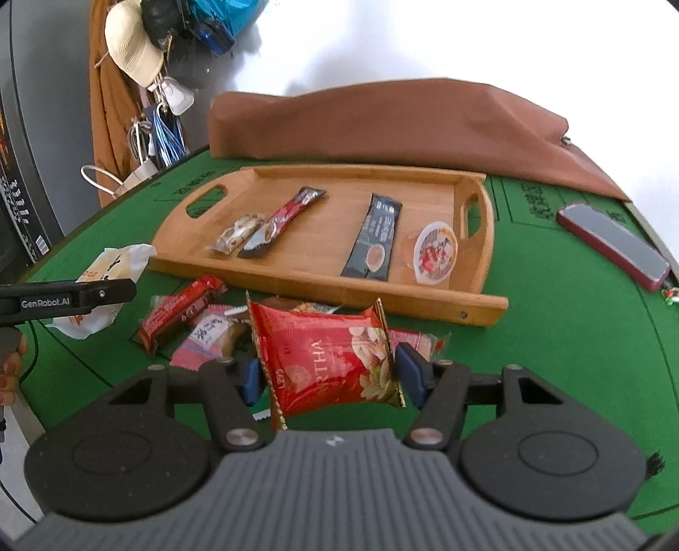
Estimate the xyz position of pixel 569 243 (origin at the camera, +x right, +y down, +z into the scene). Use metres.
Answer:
(0.260, -0.033, 0.284)

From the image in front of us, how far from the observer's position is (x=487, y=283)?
25.3 cm

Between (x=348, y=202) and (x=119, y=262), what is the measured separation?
0.26 m

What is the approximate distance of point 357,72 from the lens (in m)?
0.87

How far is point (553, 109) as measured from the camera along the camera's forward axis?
69.3 centimetres

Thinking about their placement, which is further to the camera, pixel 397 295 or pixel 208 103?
pixel 208 103

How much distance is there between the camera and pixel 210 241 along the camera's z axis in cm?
33.9

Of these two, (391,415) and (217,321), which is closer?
(391,415)

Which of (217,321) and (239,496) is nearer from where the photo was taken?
(239,496)

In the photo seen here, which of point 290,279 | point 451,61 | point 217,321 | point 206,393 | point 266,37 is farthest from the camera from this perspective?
point 266,37

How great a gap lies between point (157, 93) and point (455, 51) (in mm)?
891

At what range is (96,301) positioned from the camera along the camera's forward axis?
170 mm

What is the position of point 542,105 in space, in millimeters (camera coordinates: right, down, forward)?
(616, -502, 701)

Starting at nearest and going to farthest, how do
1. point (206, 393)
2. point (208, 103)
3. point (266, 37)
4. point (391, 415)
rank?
point (206, 393), point (391, 415), point (266, 37), point (208, 103)

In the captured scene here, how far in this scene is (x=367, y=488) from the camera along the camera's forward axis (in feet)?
0.14

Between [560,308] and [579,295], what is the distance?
33mm

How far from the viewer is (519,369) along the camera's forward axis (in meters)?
0.08

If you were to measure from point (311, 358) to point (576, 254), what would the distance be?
12.14 inches

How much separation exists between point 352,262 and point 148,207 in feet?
1.48

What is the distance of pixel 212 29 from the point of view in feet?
2.15

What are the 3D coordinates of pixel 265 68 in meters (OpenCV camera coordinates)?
(-0.259, -0.739, 0.948)

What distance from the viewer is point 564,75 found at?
608 millimetres

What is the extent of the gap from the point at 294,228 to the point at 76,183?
49.44 inches
